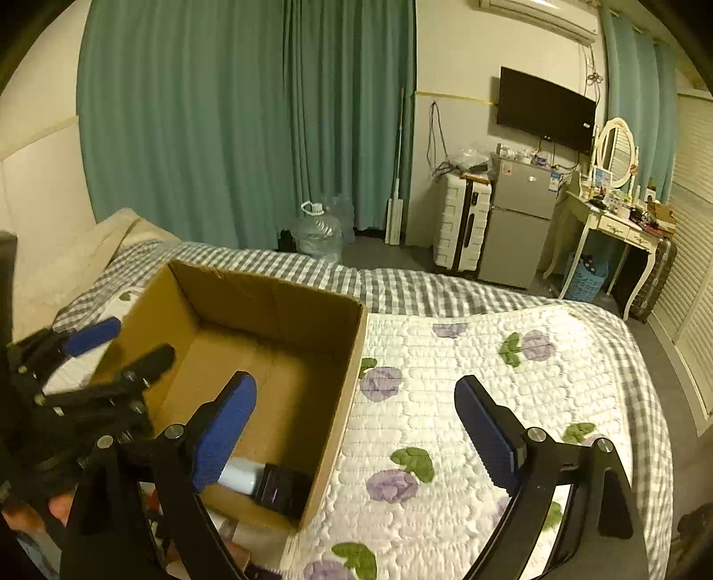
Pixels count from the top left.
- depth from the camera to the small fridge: 54.5 inches.
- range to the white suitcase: 58.0 inches.
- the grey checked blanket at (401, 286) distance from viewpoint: 15.7 inches.
